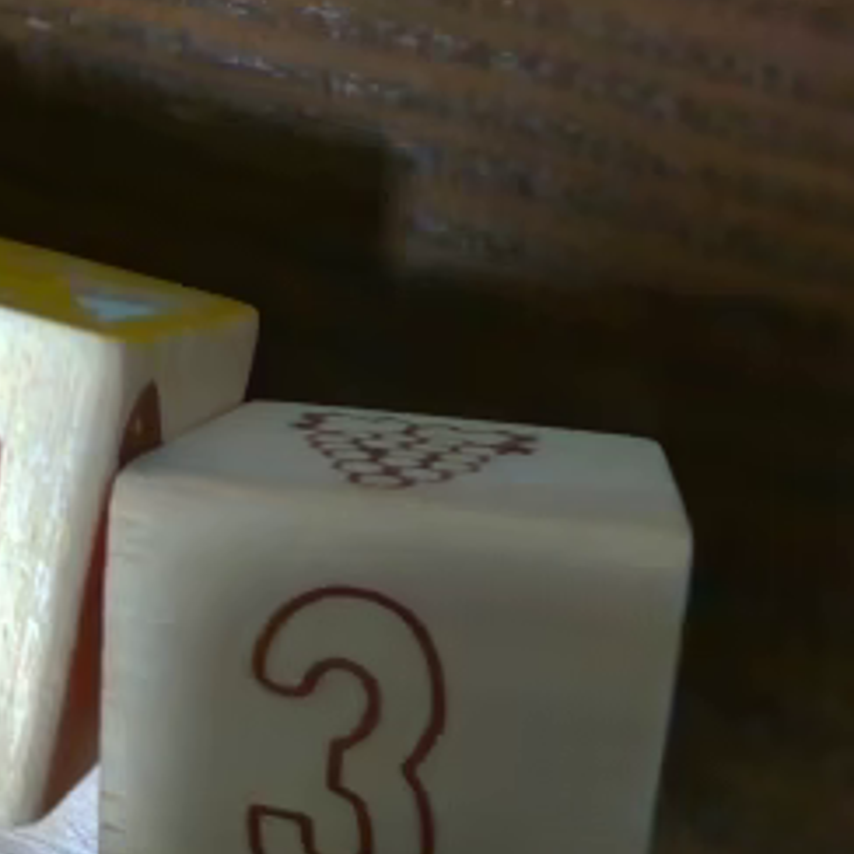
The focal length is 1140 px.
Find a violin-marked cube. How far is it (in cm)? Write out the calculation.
Position in the image: (400, 579)
Endpoints: (105, 666), (664, 740)
Apparent span = sqrt((664 - 105)**2 + (740 - 666)**2) = 564 px
True span ~ 3.0 cm
Distance = focal length * true span / apparent span = 1140 * 3.0 / 564 = 6.1 cm
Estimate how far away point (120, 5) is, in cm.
8.4
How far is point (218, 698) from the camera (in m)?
0.06
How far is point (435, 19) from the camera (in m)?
0.08
